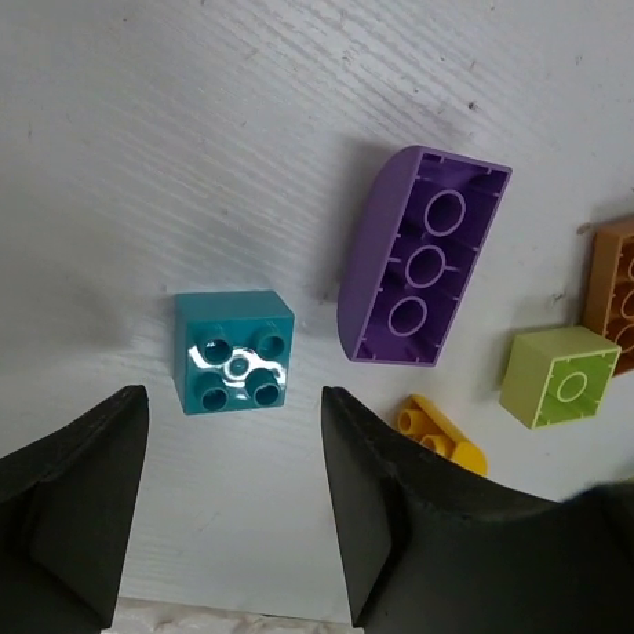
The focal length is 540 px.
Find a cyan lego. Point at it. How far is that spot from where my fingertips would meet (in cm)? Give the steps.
Where the fingertips would meet: pixel (230, 397), depth ≈ 14.9 cm
Cyan lego: pixel (234, 336), depth ≈ 15.2 cm
Ahead = object depth - fingertip depth = 15.2 - 14.9 = 0.3 cm
Right of the fingertips ≈ 0.1 cm
Down from the fingertips ≈ -1.7 cm
Total distance = √(ahead² + right² + down²) = √(0.3² + 0.1² + (-1.7)²) = 1.7 cm
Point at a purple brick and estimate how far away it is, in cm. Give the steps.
Position in the image: (433, 200)
Edge pixels: (369, 362), (452, 154)
Span in pixels = √((452 - 369)² + (362 - 154)²) = 224 px
Actual span ≈ 6.3 cm
Distance = focal length · actual span / span in pixels = 540 · 6.3 / 224 = 15.2 cm
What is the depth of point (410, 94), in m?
0.154
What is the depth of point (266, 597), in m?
0.238
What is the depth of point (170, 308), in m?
0.163
